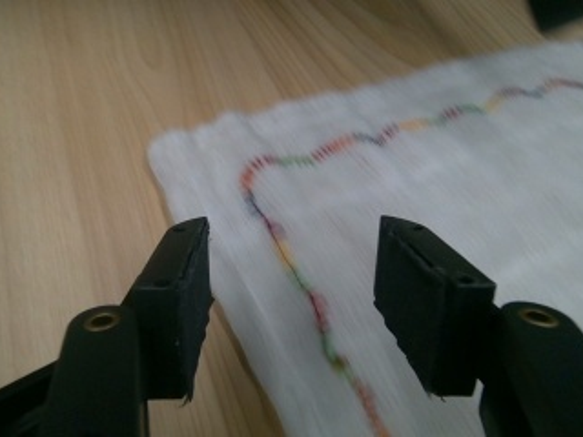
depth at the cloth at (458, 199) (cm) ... 16.4
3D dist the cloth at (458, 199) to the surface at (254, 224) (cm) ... 8.3
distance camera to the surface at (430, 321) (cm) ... 7.6
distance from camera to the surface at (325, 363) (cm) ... 12.6
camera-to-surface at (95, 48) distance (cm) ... 17.2
